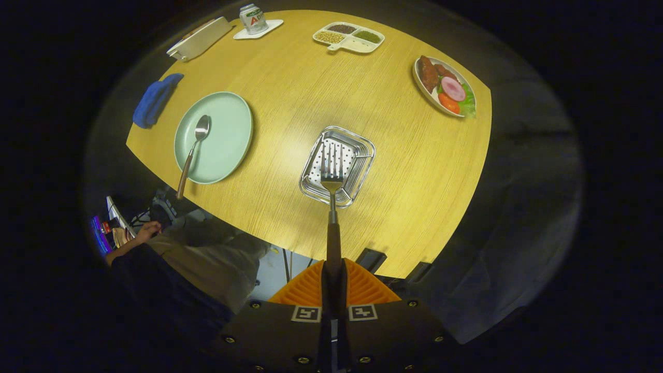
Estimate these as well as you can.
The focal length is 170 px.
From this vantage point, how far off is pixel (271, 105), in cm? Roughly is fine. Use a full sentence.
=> Measured from the camera, pixel (271, 105) is 26cm away.
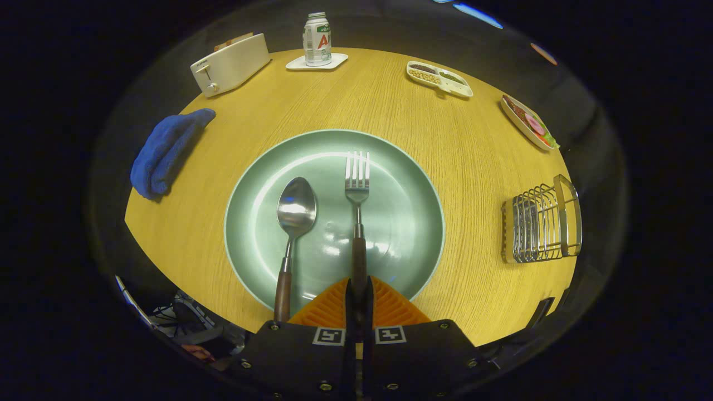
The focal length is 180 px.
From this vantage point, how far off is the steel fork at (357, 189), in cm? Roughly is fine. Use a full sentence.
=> Measured from the camera, the steel fork at (357, 189) is 18cm away.
